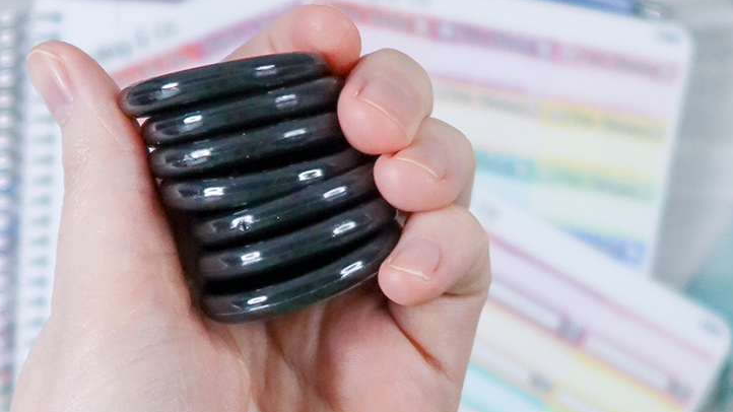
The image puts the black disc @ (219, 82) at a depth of 0.350 meters.
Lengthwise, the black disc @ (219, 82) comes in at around 0.044 meters.
